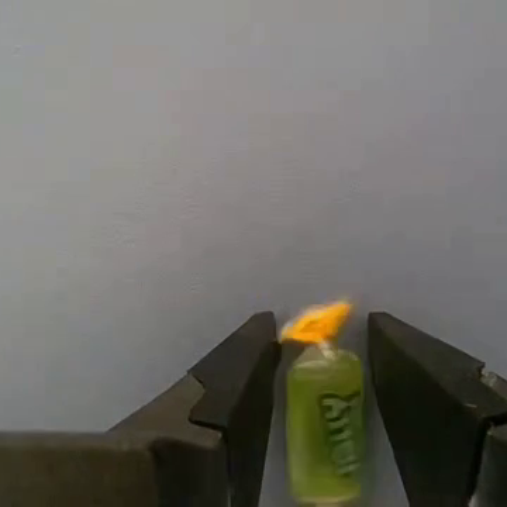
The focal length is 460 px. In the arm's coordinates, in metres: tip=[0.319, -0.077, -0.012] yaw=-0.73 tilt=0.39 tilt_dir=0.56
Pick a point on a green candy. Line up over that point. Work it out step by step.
Green candy: at (324, 423)
Spot straight below the gripper: (315, 337)
Gap right in the picture ~ 0.000 m
Gap up in the picture ~ -0.016 m
Picture right, in the arm's axes = (cos(yaw), sin(yaw)) = (cos(-0.73), sin(-0.73)) = (0.745, -0.667)
Picture up, in the arm's axes = (-sin(yaw), cos(yaw)) = (0.667, 0.745)
Move = gap right * picture right + gap up * picture up = 0.000 * (0.745, -0.667) + (-0.016) * (0.667, 0.745) = (-0.011, -0.012) m
Target = tip + move = (0.319, -0.077) + (-0.011, -0.012) = (0.308, -0.089) m
Length of the move = sqrt((-0.011)**2 + (-0.012)**2) = 0.016 m
Lined up to begin with (within 0.02 m)? 0.016 < 0.02, so yes
